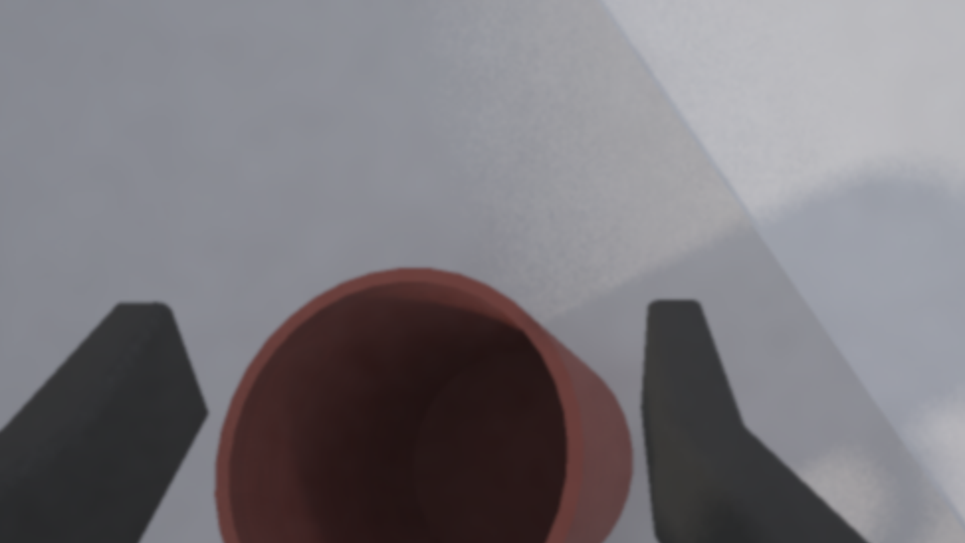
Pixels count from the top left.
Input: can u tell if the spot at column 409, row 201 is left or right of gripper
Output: Left.
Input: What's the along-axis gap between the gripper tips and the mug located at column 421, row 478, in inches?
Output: 3.2 inches.
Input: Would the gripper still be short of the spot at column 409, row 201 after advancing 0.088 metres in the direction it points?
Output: Yes.
